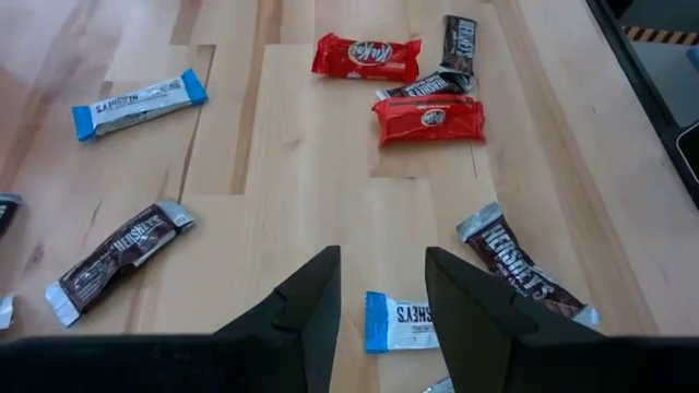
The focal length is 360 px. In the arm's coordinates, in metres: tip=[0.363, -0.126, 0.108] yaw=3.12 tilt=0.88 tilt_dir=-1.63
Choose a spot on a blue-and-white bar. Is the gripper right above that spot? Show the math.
Blue-and-white bar: at (399, 323)
Where the gripper would land: (363, 327)
Gap right in the image ≈ 0.020 m
Gap up in the image ≈ 0.000 m
Image right, in the arm's axes = (cos(yaw), sin(yaw)) = (cos(3.12), sin(3.12)) = (-1.000, 0.022)
Image up, in the arm's axes = (-sin(yaw), cos(yaw)) = (-0.022, -1.000)
Move = gap right · image right + gap up · image up = 0.020 · (-1.000, 0.022) + 0.000 · (-0.022, -1.000) = (-0.020, 0.000) m
New position = tip + move = (0.363, -0.126) + (-0.020, 0.000) = (0.343, -0.126) m
Distance to move = √((-0.020)² + 0.000²) = 0.02000 m
Lined up (within 0.02 m)? 0.02000 ≥ 0.02, so no
